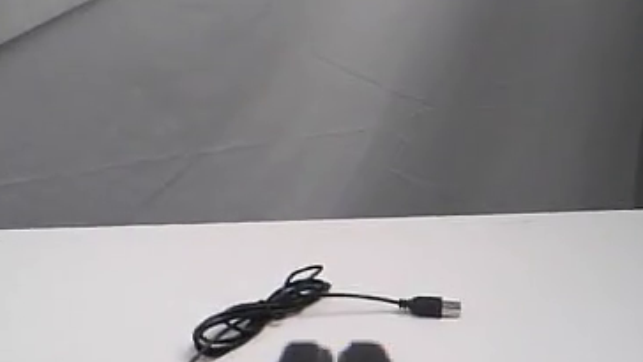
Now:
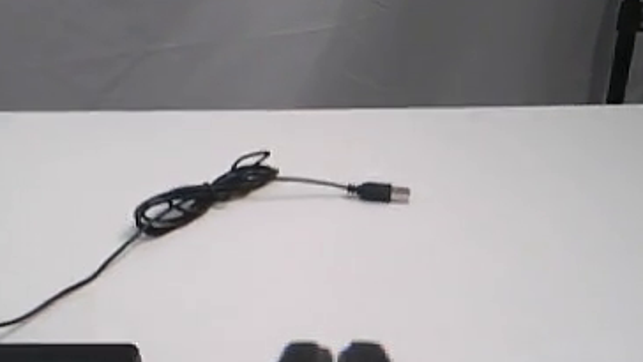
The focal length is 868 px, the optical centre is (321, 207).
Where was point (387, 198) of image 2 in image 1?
[439, 313]
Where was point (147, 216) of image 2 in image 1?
[205, 337]
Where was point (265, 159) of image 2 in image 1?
[318, 273]
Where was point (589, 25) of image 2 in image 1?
[632, 118]
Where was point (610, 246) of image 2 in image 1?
out of view
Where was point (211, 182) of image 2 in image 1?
[266, 299]
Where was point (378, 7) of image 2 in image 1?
[423, 107]
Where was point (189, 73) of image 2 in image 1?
[240, 173]
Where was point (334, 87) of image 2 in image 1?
[381, 184]
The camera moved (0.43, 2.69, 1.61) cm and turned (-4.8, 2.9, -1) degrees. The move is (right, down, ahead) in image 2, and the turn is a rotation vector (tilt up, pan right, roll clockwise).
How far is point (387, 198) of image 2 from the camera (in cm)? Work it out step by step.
Same point in image 1: (439, 313)
Lens distortion: small
Without the rotation = (439, 313) rotated by (4.8, -2.9, 1) degrees = (393, 241)
Parallax in y = 241 - 198 = 43 px
Pixels from centre = 241 - 207 = 34 px
Depth = (focal length · move down - pixels from centre · move ahead) / parallax = (868 · 2.69 - 34 · 1.61) / 43 = (2334.92 - 54.74) / 43 = 2280.18 / 43 = 53.0 cm
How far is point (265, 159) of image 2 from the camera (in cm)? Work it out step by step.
Same point in image 1: (318, 273)
Lens distortion: small
Without the rotation = (318, 273) rotated by (4.8, -2.9, 1) degrees = (274, 200)
Parallax in y = 200 - 159 = 41 px
Pixels from centre = 200 - 207 = -7 px
Depth = (focal length · move down - pixels from centre · move ahead) / parallax = (868 · 2.69 - (-7) · 1.61) / 41 = (2334.92 - (-11.27)) / 41 = 2346.19 / 41 = 57.2 cm
